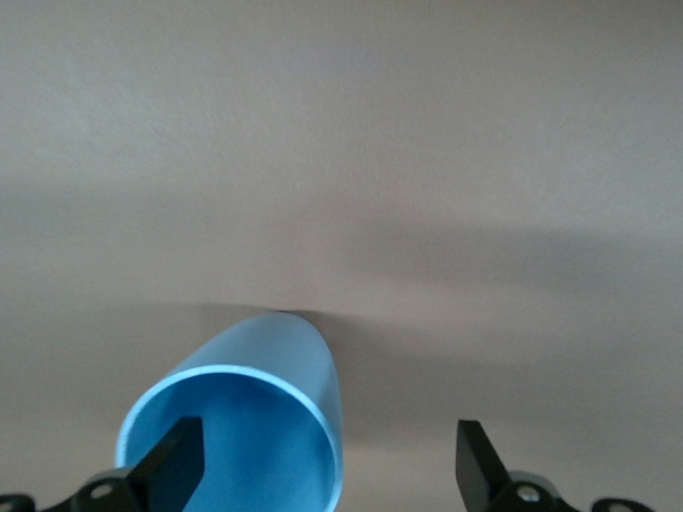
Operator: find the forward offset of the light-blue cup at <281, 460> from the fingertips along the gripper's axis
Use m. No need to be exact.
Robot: 0.04
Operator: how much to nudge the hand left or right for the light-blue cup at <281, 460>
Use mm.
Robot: left by 27
